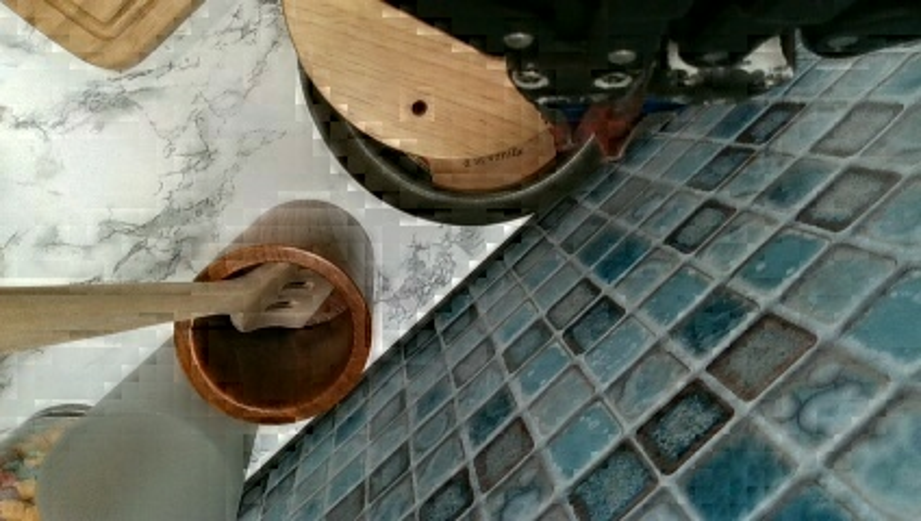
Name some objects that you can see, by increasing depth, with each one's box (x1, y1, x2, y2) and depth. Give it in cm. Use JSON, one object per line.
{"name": "wooden cutting board", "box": [285, 0, 556, 191], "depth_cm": 28.0}
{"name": "brown wooden cup", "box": [174, 202, 374, 423], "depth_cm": 35.9}
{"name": "wooden spatula", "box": [0, 263, 332, 354], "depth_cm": 37.0}

